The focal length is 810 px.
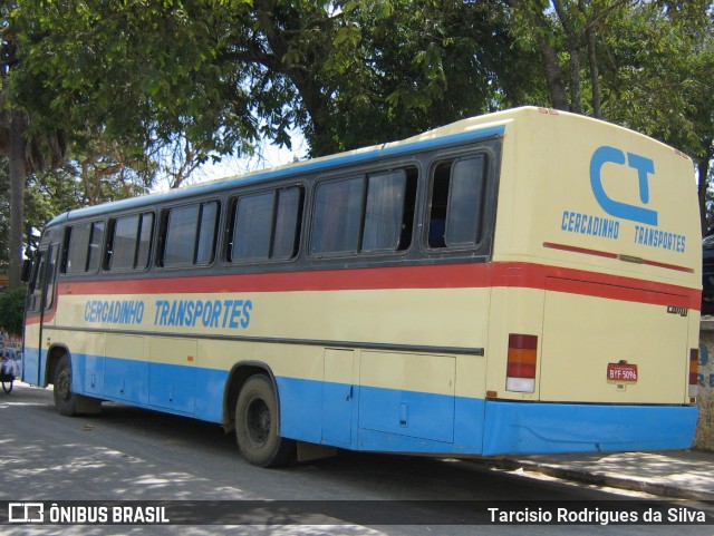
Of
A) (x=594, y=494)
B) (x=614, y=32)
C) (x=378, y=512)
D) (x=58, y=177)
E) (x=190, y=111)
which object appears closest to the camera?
(x=378, y=512)

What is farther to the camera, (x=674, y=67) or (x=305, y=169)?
(x=674, y=67)

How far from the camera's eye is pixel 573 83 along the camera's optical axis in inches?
482

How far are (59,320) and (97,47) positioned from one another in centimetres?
471

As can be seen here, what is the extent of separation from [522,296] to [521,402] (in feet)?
2.87

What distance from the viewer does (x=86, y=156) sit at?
27.6 metres

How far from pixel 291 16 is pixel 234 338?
27.7 feet

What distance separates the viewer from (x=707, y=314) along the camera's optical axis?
1363 cm

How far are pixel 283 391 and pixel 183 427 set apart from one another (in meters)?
4.65

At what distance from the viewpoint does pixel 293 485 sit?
27.7 feet

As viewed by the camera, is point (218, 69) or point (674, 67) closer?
point (218, 69)

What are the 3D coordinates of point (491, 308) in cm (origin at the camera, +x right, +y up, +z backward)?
(112, -34, -674)

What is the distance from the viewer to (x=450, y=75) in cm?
1445

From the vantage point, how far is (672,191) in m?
8.10

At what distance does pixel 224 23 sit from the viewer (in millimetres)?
13523

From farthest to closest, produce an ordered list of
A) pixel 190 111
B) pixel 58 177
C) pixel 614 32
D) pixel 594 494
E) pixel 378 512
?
pixel 58 177 → pixel 614 32 → pixel 190 111 → pixel 594 494 → pixel 378 512

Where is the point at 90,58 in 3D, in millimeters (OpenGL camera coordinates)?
(-4158, 3278, -12586)

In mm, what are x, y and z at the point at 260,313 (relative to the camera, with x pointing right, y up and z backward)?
(-1125, -533, -9391)

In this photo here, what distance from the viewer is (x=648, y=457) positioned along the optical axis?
10.8 metres

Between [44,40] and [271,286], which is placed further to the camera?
[44,40]

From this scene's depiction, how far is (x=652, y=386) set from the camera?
7.66 metres

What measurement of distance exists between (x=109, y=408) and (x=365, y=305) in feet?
30.3

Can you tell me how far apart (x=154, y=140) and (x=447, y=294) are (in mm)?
11448
